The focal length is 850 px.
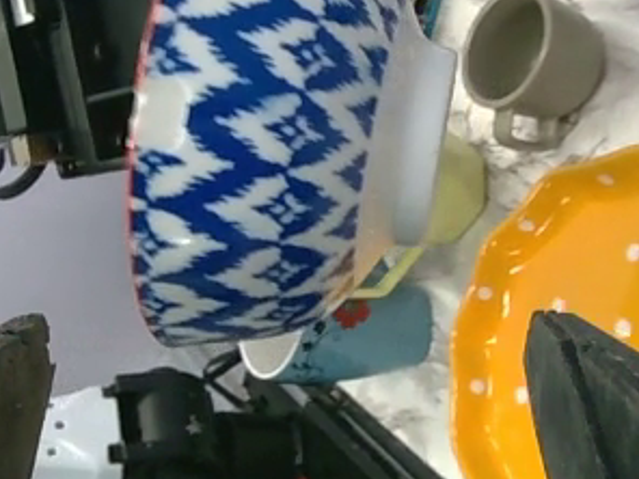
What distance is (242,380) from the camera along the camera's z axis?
72.3 cm

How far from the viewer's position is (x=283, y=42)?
0.520ft

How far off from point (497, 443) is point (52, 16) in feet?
0.916

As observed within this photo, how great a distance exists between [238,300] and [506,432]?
26.4 cm

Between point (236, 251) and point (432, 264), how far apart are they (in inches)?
15.48

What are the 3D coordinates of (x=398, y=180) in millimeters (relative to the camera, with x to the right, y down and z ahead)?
(17, -13, 184)

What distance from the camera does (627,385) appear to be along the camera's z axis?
107mm

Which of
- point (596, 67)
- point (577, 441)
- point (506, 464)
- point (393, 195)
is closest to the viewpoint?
point (577, 441)

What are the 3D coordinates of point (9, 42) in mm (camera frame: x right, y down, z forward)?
(-99, -63, 268)

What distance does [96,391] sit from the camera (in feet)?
1.857

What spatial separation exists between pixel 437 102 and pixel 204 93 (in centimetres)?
5.6

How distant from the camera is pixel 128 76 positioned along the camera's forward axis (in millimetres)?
274

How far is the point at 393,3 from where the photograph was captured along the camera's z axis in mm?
179

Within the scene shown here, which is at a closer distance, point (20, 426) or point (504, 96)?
point (20, 426)

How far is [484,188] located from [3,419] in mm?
420

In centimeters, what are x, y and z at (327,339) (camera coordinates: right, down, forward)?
(0.4, 5.7, 48.2)

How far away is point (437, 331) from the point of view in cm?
53.7

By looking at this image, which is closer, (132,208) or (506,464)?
(132,208)

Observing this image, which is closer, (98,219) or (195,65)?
(195,65)

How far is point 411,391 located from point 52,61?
347 millimetres

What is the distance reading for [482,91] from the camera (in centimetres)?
46.3

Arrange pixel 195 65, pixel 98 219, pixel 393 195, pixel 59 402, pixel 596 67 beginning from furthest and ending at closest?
pixel 98 219, pixel 59 402, pixel 596 67, pixel 393 195, pixel 195 65

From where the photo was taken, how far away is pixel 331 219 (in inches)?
6.76
